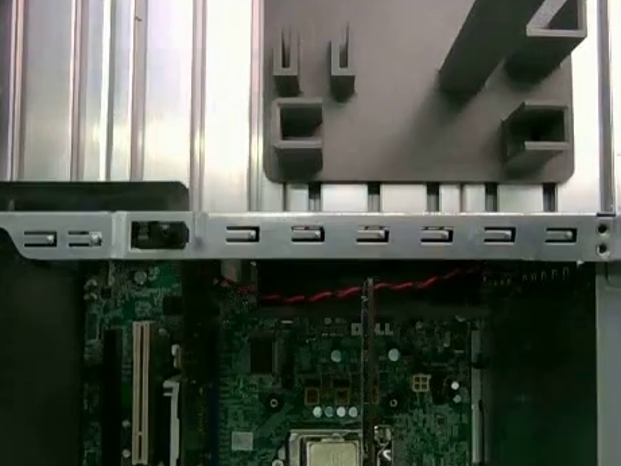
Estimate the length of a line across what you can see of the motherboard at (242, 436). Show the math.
Actual size: about 24.3 cm
Edges: (84, 433), (472, 442)
Size in pixels = sqrt((472 - 84)^2 + (442 - 433)^2) = 388 px
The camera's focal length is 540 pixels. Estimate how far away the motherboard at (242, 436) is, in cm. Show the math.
Depth = focal length * actual size / size in pixels = 540 * 24.3 / 388 = 33.8 cm
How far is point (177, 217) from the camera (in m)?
0.18
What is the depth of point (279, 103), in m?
0.31
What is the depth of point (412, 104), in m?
0.35
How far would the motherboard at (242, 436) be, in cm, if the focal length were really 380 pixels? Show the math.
Depth = focal length * actual size / size in pixels = 380 * 24.3 / 388 = 23.8 cm
